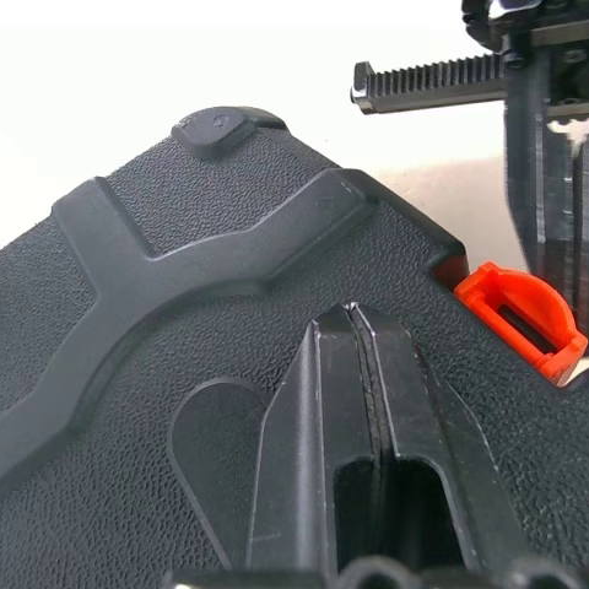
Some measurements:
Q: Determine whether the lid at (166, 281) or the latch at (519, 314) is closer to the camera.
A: latch
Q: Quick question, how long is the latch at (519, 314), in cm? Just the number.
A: 2.9
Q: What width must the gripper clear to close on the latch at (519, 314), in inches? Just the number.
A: 0.6
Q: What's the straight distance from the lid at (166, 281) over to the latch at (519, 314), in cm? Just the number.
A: 9.1
